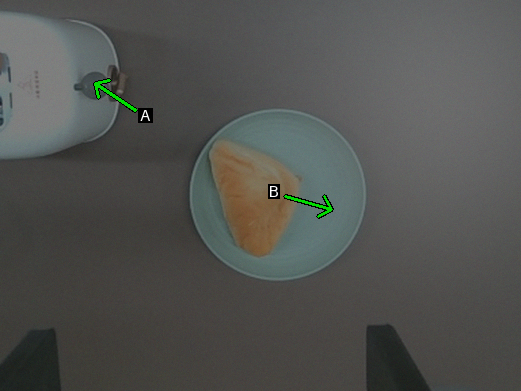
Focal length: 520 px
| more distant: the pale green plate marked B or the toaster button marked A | The pale green plate. |
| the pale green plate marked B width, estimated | 8 inches. |
